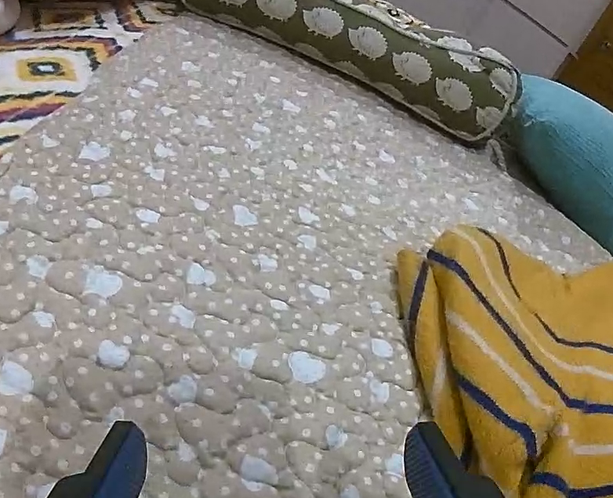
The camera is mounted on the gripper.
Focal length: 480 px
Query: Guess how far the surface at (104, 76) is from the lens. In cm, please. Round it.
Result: Around 32 cm.
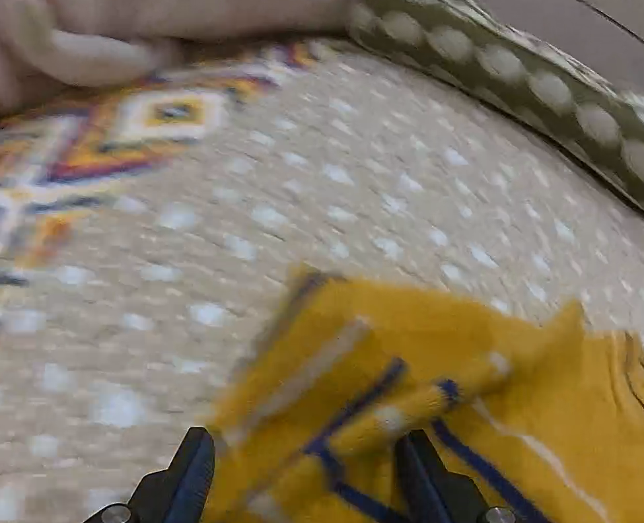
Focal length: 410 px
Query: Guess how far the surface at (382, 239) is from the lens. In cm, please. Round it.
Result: Around 20 cm.
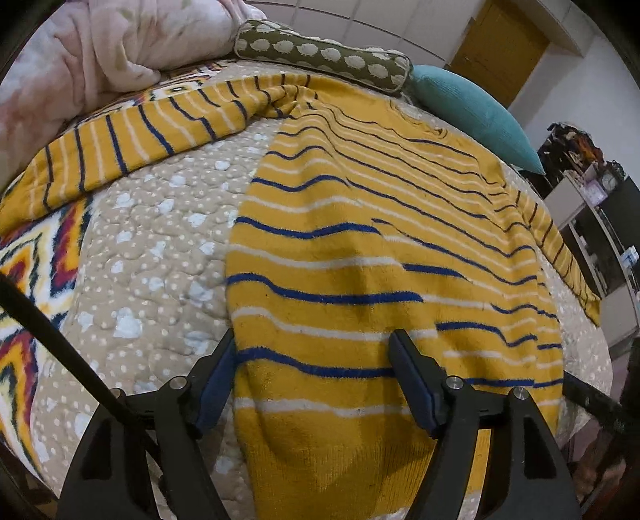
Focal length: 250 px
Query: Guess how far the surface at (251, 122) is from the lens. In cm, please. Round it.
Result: Around 22 cm.
